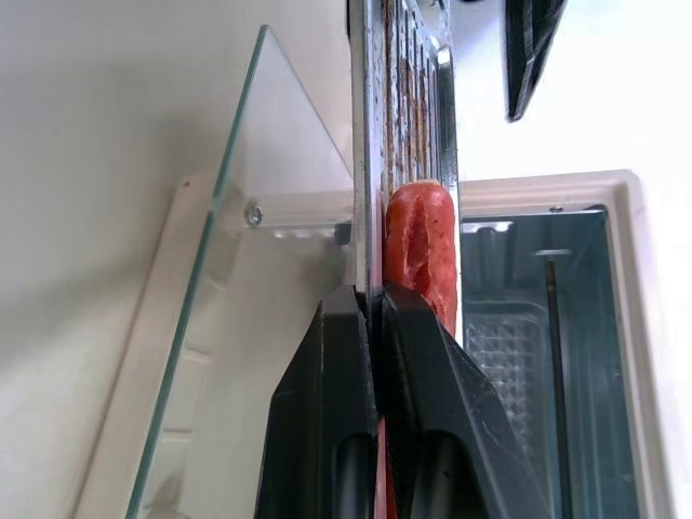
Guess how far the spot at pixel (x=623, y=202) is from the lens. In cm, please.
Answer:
22.0 cm.
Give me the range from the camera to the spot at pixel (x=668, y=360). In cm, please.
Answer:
18.9 cm.
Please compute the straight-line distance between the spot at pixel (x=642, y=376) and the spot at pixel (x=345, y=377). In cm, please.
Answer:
19.5 cm.
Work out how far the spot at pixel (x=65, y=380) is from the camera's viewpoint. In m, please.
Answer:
0.136 m.
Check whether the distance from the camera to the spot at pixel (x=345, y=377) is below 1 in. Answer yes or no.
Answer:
No.
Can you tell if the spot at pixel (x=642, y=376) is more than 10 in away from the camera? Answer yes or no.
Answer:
No.
